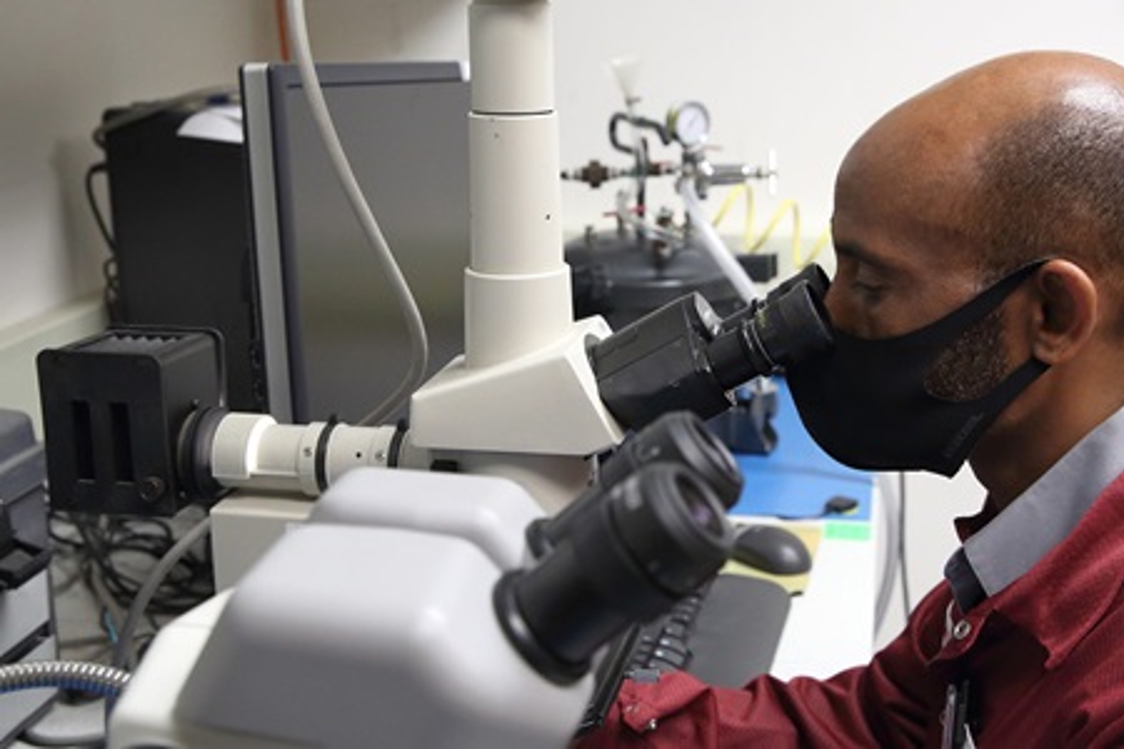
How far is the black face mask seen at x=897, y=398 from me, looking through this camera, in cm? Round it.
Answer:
About 116 cm.
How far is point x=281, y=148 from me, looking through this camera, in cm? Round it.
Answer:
About 124 cm.
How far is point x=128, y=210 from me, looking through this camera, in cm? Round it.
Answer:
About 157 cm.
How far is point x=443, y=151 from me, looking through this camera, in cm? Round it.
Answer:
About 148 cm.
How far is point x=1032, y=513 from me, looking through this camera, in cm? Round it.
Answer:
About 116 cm.
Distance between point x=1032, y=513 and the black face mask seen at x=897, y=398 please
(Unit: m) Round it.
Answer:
About 0.10 m.
